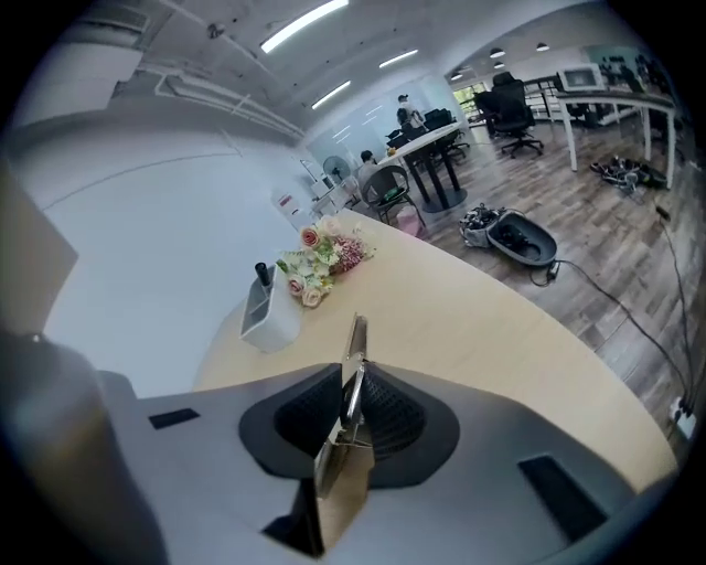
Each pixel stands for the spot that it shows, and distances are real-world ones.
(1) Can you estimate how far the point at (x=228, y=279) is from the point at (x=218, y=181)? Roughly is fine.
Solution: Roughly 125 cm.
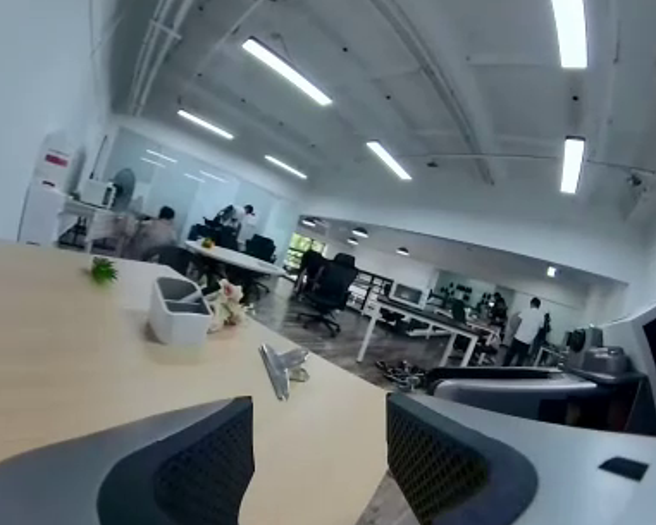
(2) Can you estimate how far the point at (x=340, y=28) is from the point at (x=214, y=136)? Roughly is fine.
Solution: Roughly 366 cm.
